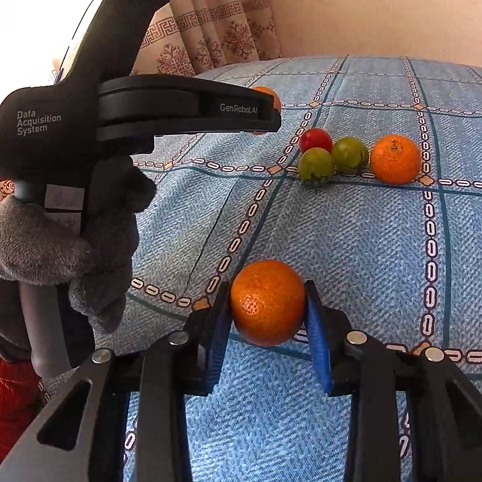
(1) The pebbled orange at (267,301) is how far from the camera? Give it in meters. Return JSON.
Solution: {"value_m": 0.100}
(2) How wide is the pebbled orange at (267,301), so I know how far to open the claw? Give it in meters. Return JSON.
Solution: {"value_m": 0.032}
